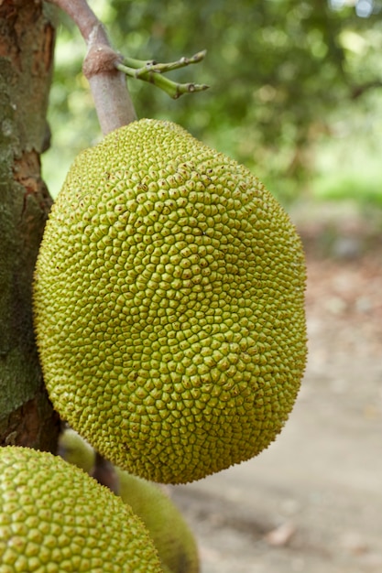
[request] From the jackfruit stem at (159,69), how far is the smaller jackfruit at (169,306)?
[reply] roughly 24.3 cm
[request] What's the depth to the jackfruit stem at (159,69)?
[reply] roughly 100.2 cm
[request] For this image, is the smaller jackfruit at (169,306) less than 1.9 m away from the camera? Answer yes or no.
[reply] yes
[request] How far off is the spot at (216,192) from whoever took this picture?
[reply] roughly 94.2 cm
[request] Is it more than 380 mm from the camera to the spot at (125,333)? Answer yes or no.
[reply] yes
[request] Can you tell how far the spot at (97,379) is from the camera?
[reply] roughly 94.1 cm
